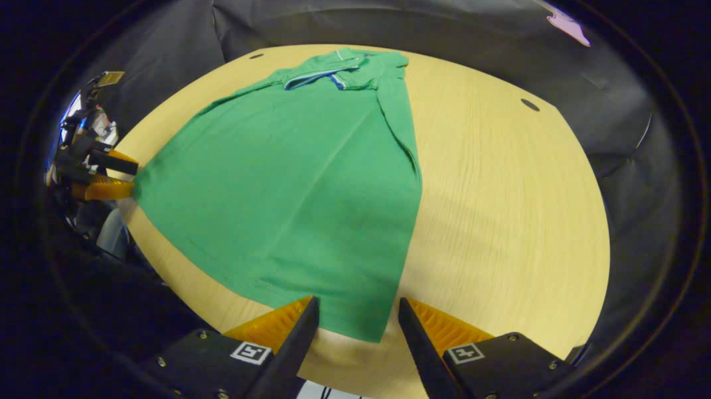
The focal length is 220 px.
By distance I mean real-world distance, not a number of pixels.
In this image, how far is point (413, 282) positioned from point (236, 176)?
0.616 ft

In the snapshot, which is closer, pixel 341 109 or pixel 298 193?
pixel 298 193

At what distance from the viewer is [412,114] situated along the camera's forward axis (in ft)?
0.775

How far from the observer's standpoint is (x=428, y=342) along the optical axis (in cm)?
7.3

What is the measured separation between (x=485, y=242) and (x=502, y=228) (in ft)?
0.084

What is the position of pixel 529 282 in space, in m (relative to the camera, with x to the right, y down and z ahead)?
(0.150, 0.078, 0.122)

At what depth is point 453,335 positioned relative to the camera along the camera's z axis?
0.249ft

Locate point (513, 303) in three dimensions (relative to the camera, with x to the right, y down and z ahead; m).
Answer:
(0.127, 0.093, 0.114)

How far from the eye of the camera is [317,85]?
0.268 metres

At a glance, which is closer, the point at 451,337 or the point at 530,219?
the point at 451,337

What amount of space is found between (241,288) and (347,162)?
14.9 centimetres

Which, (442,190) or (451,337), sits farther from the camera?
(442,190)

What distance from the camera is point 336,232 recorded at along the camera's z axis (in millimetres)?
152

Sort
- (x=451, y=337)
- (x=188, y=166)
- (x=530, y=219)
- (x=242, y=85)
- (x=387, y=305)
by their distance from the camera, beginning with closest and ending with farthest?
(x=451, y=337)
(x=387, y=305)
(x=530, y=219)
(x=188, y=166)
(x=242, y=85)

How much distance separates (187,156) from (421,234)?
0.951ft

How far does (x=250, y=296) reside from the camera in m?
0.128

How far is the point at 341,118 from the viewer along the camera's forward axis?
22.3cm

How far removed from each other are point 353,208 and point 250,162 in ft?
0.390

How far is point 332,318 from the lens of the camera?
12.1cm

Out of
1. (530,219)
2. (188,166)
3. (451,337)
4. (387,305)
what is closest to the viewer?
(451,337)

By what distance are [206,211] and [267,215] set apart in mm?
70

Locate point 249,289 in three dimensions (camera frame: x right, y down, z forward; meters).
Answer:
(-0.079, 0.075, 0.130)

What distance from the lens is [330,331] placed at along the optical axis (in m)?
0.116
